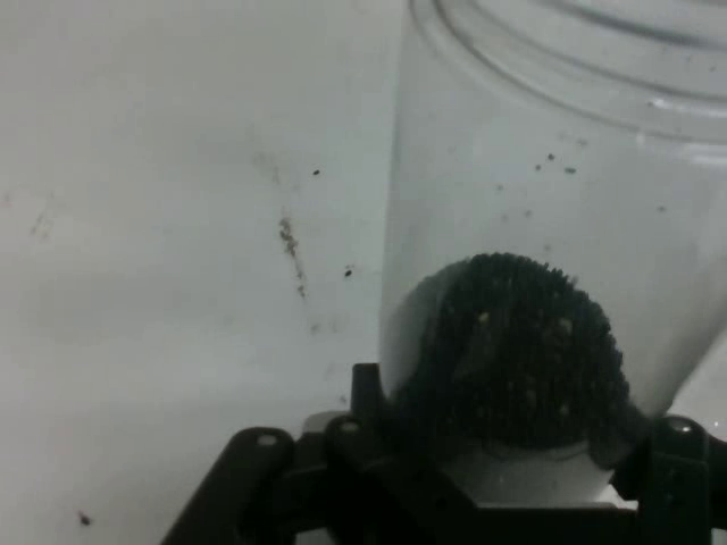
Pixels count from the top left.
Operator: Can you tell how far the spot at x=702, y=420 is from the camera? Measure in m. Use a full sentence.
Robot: The camera sees the spot at x=702, y=420 at a depth of 0.243 m.
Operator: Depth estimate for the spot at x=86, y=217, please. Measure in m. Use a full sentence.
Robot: The spot at x=86, y=217 lies at roughly 0.268 m from the camera.
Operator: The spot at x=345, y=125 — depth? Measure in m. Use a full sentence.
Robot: Seen from the camera, the spot at x=345, y=125 lies at a depth of 0.324 m.
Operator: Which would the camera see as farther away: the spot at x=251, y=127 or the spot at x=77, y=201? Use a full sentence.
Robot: Comparing how far the spot at x=251, y=127 and the spot at x=77, y=201 are from the camera, the farther is the spot at x=251, y=127.
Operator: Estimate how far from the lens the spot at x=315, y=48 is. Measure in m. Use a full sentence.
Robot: Along the camera's viewing axis, the spot at x=315, y=48 is 0.359 m out.
